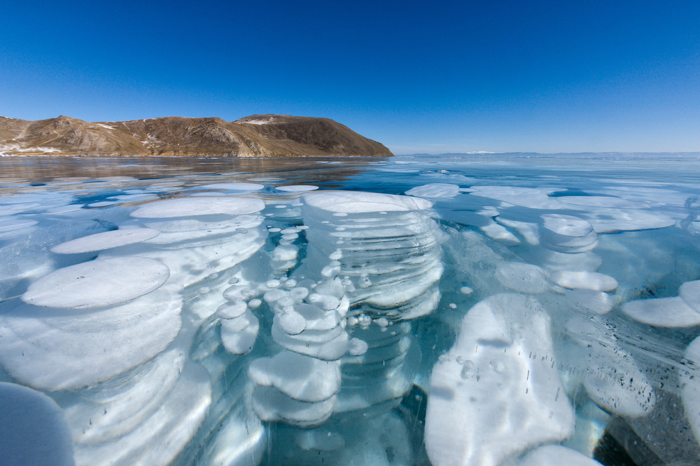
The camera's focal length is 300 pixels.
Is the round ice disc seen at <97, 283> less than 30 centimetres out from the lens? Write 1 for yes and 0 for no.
0
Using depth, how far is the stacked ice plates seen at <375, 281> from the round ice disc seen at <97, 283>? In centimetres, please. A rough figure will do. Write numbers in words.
Seventy-two centimetres.
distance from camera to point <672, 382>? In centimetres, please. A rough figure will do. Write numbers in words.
Fifty-six centimetres.
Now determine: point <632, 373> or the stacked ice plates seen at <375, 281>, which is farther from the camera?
The stacked ice plates seen at <375, 281>.
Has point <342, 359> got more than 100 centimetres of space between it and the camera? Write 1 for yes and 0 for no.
0
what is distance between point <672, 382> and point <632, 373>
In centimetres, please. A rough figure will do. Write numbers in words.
Six centimetres.
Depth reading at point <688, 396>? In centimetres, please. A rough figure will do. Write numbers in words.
Fifty-three centimetres.
